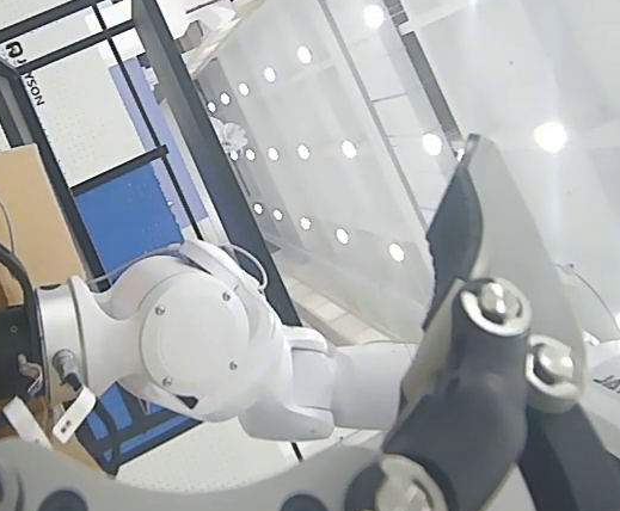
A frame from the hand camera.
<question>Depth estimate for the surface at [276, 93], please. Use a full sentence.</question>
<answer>The z-distance from the camera to the surface at [276, 93] is 7.09 m.</answer>
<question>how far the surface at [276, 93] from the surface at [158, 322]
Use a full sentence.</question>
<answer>The straight-line distance between the surface at [276, 93] and the surface at [158, 322] is 7.04 m.</answer>
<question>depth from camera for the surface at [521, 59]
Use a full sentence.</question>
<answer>The photo places the surface at [521, 59] at a depth of 5.37 m.</answer>
